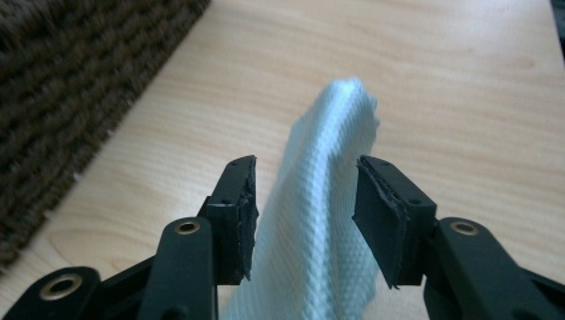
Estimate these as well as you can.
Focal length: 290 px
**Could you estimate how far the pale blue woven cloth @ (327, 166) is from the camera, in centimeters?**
9.7 centimeters

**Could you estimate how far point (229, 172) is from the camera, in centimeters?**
9.1 centimeters

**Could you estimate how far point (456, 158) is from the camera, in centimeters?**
17.3 centimeters

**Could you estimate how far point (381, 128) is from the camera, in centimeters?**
18.4 centimeters

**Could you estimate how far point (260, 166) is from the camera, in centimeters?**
17.1 centimeters

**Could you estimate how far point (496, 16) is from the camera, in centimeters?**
24.4 centimeters

